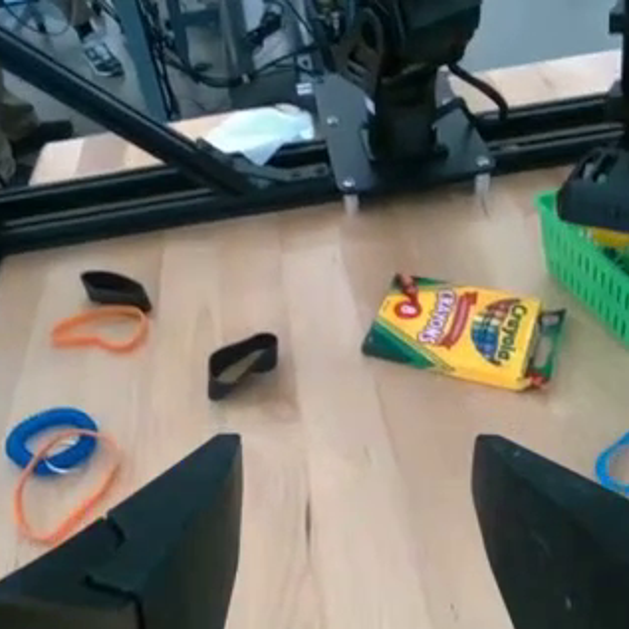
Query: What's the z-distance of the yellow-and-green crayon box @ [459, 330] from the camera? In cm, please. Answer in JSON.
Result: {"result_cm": 40.3}
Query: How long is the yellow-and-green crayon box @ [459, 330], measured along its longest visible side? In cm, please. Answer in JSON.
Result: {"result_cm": 11.1}
